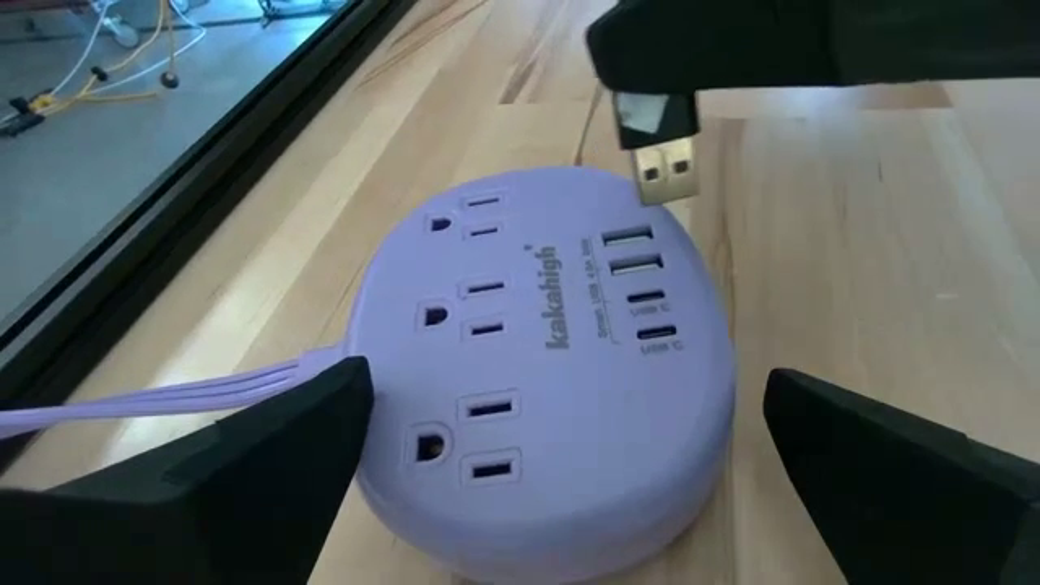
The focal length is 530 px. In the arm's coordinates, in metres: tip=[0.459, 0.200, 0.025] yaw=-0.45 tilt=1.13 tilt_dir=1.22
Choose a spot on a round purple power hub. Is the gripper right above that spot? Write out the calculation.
Round purple power hub: at (540, 335)
Spot straight below the gripper: (573, 390)
Offset right in the image ≈ -0.004 m
Offset up in the image ≈ 0.007 m
Image right, in the arm's axes = (cos(yaw), sin(yaw)) = (cos(-0.45), sin(-0.45)) = (0.900, -0.435)
Image up, in the arm's axes = (-sin(yaw), cos(yaw)) = (0.435, 0.900)
Move = offset right * image right + offset up * image up = -0.004 * (0.900, -0.435) + 0.007 * (0.435, 0.900) = (-0.001, 0.008) m
New position = tip + move = (0.459, 0.200) + (-0.001, 0.008) = (0.458, 0.208) m
Distance to move = sqrt((-0.001)^2 + 0.008^2) = 0.008 m
Lined up (within 0.02 m)? 0.008 < 0.02, so yes
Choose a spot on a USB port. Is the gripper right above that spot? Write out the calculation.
USB port: at (641, 262)
Spot straight below the gripper: (573, 390)
Offset right in the image ≈ 0.019 m
Offset up in the image ≈ 0.026 m
Image right, in the arm's axes = (cos(yaw), sin(yaw)) = (cos(-0.45), sin(-0.45)) = (0.900, -0.435)
Image up, in the arm's axes = (-sin(yaw), cos(yaw)) = (0.435, 0.900)
Move = offset right * image right + offset up * image up = 0.019 * (0.900, -0.435) + 0.026 * (0.435, 0.900) = (0.028, 0.015) m
New position = tip + move = (0.459, 0.200) + (0.028, 0.015) = (0.487, 0.215) m
Distance to move = sqrt(0.028^2 + 0.015^2) = 0.032 m
Lined up (within 0.02 m)? 0.032 >= 0.02, so no
